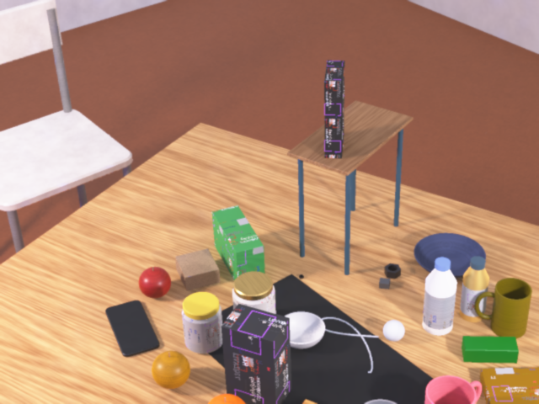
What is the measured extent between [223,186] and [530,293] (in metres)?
0.860

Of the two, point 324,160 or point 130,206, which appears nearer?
point 324,160

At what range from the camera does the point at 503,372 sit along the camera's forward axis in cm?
180.5

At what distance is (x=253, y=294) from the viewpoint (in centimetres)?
187.7

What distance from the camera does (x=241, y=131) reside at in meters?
3.944

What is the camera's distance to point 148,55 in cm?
458.3

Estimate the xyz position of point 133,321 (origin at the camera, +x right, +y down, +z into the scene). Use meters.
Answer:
(-0.283, 0.248, 1.988)

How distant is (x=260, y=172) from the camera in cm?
247.1

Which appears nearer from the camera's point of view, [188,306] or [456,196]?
[188,306]

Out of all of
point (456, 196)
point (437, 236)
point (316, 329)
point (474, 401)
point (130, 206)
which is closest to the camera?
point (474, 401)

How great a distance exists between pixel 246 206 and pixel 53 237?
0.468 meters

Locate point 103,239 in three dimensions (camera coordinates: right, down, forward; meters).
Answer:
(-0.392, 0.088, 2.247)

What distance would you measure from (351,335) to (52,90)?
9.026ft

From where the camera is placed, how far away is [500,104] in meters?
4.061

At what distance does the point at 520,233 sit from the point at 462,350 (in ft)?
1.464

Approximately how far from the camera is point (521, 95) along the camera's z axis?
4.123 m

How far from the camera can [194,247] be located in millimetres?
2208

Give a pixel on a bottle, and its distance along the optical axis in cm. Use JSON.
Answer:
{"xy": [440, 299], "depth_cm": 188.1}
